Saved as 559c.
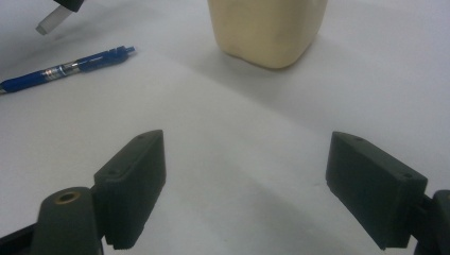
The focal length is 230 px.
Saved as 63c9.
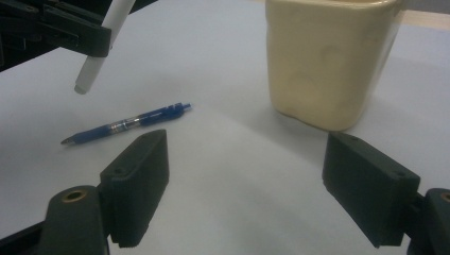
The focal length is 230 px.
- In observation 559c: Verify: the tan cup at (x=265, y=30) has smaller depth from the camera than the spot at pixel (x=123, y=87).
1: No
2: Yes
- 2
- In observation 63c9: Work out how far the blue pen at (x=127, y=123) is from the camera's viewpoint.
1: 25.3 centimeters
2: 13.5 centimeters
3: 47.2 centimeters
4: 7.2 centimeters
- 1
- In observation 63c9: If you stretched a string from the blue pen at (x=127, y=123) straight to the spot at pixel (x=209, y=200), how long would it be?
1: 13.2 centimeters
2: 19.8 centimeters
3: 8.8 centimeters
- 1
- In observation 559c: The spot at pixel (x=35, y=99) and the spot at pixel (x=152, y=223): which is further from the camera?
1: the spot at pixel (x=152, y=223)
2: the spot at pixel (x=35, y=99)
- 2
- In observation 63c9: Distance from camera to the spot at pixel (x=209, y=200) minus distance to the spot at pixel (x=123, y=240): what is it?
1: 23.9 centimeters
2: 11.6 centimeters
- 2
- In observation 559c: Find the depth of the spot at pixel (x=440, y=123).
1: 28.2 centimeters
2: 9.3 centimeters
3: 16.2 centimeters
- 3
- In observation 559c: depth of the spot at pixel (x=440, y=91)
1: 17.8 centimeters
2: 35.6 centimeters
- 1
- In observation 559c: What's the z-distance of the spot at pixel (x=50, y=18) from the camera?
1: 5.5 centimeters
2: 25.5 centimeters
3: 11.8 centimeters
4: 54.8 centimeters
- 2
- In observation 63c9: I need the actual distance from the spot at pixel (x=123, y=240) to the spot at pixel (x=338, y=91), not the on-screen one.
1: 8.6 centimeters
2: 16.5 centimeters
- 2
